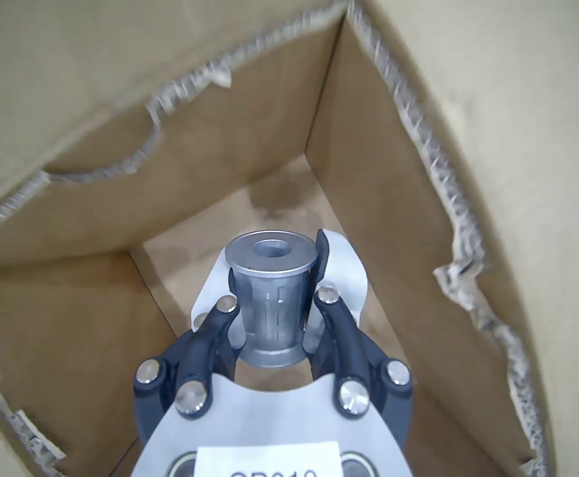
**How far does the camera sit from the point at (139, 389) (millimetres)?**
69 mm.

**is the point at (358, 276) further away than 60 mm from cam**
Yes.

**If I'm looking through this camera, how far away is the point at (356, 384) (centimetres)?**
6.6 cm.

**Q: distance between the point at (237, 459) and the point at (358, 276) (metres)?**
0.075 m.

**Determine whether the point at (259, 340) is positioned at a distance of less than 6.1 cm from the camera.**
No.

